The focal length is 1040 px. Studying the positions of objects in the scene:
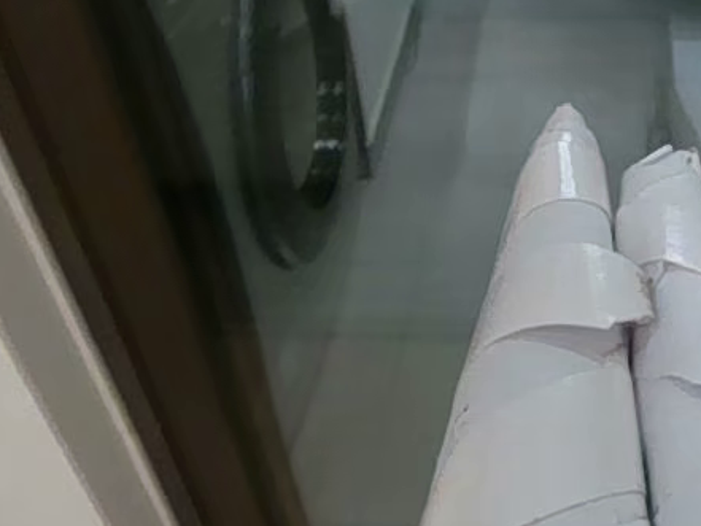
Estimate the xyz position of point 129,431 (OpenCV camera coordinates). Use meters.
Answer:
(-0.215, 0.169, 1.086)

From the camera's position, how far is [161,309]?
966 millimetres

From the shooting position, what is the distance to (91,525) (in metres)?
1.074

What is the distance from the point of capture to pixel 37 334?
36.26 inches

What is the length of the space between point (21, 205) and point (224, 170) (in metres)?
0.159

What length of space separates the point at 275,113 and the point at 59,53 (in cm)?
15.9

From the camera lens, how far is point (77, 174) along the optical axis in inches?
33.97

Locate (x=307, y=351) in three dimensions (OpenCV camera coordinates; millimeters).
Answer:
(-38, 87, 1025)

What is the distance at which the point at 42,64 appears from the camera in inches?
31.13

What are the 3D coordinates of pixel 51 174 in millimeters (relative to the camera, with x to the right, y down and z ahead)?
(-229, -69, 862)

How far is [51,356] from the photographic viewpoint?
0.947 metres

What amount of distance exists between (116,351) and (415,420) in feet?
0.971

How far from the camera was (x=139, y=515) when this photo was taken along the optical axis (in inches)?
44.51

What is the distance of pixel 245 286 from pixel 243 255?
0.131 feet

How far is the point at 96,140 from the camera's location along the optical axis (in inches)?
32.93

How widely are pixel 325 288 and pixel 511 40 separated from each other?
31.6cm

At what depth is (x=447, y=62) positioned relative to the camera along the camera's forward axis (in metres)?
0.763
